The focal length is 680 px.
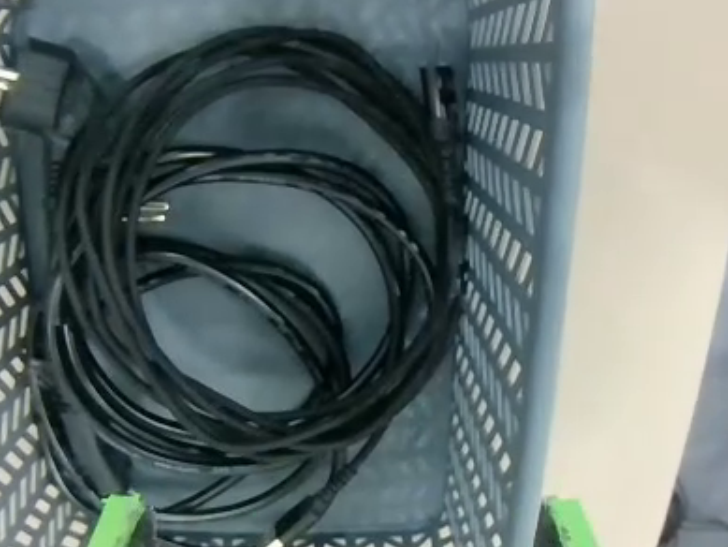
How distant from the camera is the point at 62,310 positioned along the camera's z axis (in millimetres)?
257

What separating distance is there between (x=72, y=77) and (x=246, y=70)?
68mm

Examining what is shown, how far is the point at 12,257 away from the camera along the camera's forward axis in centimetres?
28.3

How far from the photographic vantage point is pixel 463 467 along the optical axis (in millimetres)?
297

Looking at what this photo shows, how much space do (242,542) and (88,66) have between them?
0.242 meters

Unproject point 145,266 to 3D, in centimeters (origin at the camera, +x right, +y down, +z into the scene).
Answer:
(-9.7, -0.4, 29.2)

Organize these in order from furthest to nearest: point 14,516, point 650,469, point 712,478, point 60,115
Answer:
point 712,478
point 650,469
point 14,516
point 60,115

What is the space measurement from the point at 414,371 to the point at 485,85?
12.1 centimetres

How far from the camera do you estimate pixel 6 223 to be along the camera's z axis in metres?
0.277

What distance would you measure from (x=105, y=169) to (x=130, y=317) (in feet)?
0.191

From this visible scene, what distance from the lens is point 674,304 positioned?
312 millimetres

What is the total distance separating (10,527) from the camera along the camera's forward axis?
0.873ft

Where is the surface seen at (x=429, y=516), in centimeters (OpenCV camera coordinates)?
(3.4, 12.8, 34.6)

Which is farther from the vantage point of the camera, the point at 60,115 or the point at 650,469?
the point at 650,469

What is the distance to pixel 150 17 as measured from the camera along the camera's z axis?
26.6 cm

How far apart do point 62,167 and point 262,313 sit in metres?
0.110

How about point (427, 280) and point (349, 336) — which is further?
point (349, 336)

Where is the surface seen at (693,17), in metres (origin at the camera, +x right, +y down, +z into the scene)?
(0.144, -0.118, 0.268)

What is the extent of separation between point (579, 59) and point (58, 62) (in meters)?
0.186

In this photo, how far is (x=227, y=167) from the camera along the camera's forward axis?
26.9 centimetres

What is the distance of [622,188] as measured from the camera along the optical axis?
294 millimetres

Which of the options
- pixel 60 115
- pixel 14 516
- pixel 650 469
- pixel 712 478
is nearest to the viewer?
pixel 60 115

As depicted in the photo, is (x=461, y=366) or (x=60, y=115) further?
(x=461, y=366)
